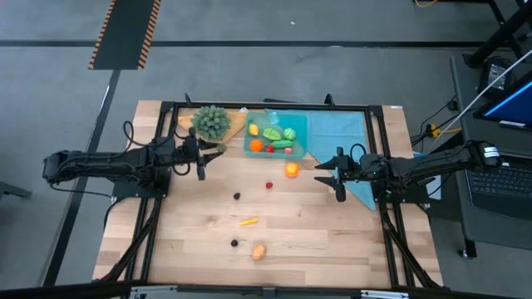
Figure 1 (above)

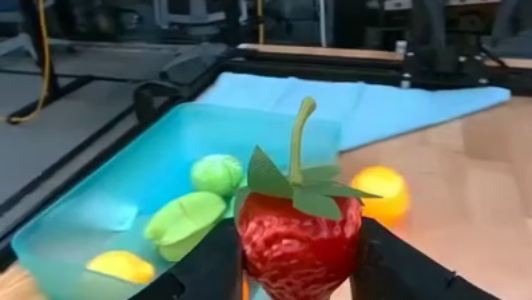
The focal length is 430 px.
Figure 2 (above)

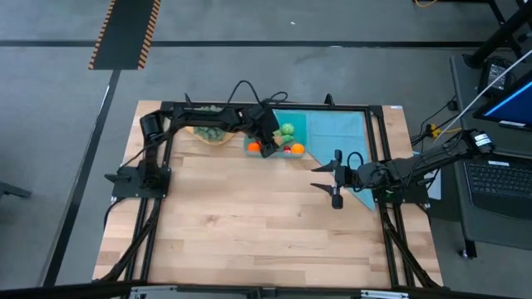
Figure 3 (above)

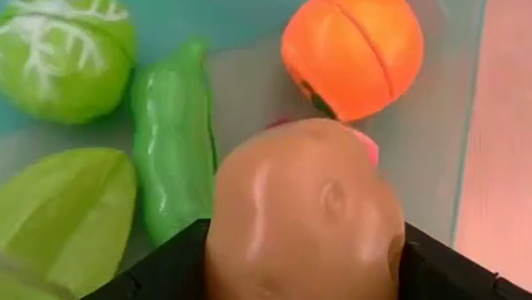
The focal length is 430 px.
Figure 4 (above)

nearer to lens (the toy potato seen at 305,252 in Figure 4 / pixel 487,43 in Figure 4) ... The toy potato seen at 305,252 in Figure 4
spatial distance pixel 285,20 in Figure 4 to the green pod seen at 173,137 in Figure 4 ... 0.09 m
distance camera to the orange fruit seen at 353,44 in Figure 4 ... 0.15 m
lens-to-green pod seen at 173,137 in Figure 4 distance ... 0.14 m
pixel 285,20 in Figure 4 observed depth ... 0.21 m
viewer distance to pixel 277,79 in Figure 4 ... 0.20 m
